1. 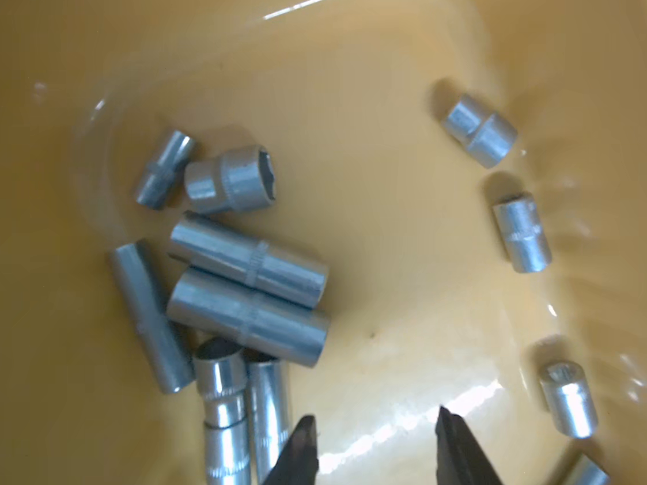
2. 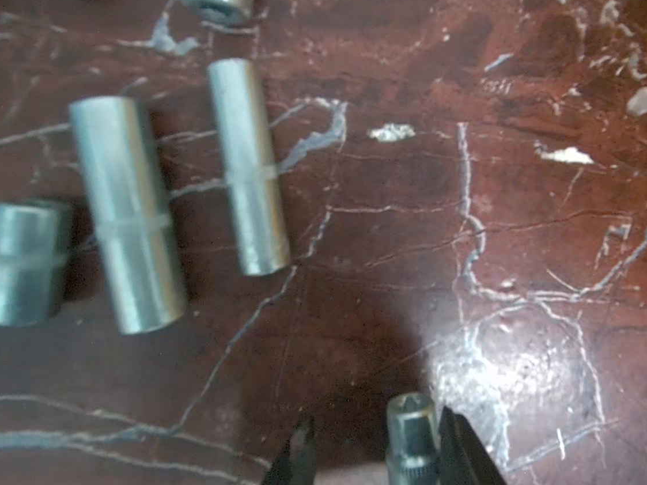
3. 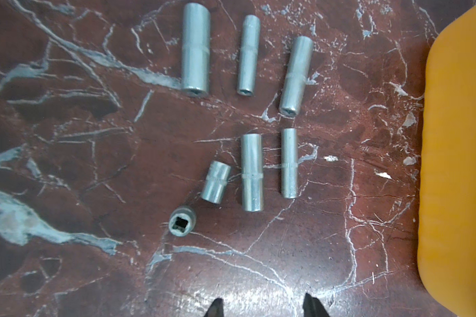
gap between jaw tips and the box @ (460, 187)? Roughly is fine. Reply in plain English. 6 inches from the fingertips.
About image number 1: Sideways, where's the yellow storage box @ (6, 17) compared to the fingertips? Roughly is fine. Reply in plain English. Probably 3 inches to the left.
